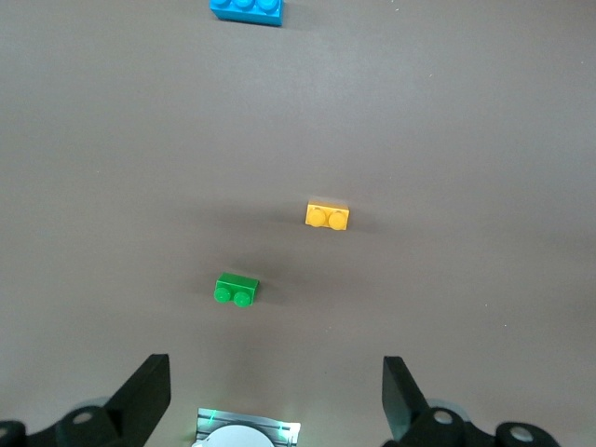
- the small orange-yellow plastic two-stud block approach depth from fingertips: 15.1 inches.
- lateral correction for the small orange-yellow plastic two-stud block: Right.
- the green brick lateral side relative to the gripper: Left.
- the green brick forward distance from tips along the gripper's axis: 16.4 inches.
